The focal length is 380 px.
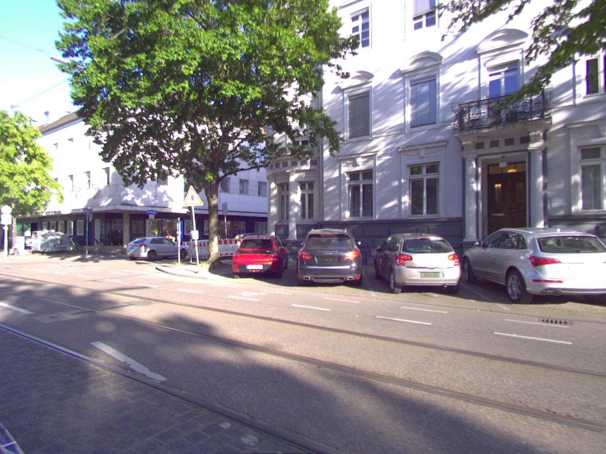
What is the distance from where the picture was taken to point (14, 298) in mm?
9514

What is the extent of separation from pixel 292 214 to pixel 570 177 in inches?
447

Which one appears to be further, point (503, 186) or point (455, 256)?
point (503, 186)

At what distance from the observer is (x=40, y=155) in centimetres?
2899

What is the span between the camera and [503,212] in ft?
52.5

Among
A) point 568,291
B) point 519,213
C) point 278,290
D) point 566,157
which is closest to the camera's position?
point 568,291

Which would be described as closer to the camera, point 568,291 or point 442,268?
point 568,291

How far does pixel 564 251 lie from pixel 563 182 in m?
6.19

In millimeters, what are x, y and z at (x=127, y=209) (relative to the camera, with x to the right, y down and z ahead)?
(-13315, -1263, 27836)

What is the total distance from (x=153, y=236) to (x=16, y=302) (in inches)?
929

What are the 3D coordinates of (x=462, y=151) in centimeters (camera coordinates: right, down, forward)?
(612, -284, 1504)

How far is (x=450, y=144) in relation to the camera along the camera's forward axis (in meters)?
15.3

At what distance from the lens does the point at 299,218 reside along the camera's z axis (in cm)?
1975

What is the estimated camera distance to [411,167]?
52.6ft

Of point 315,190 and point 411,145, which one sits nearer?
point 411,145

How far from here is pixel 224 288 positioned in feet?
39.4

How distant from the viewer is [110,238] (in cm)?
3131

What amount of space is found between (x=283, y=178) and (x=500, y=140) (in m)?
10.1

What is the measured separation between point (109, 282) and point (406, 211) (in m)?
12.0

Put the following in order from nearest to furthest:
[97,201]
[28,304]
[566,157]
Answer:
[28,304] → [566,157] → [97,201]

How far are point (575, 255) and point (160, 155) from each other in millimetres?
16841

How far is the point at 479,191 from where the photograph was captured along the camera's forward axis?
14.5 metres

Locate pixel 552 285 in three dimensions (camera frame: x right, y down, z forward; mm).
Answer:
(5058, 1146, 8062)
